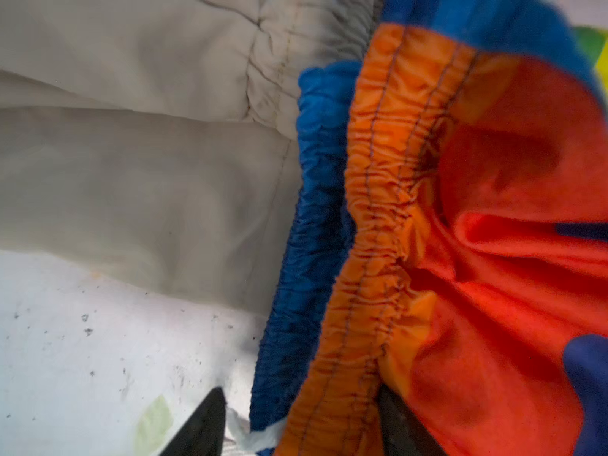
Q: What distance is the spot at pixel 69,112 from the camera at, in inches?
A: 4.2 in
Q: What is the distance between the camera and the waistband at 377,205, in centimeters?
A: 8.8 cm
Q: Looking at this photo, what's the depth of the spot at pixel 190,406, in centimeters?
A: 12.7 cm
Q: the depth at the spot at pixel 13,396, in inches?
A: 4.4 in
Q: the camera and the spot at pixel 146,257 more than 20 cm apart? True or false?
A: false
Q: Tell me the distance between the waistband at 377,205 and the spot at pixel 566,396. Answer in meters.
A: 0.107 m
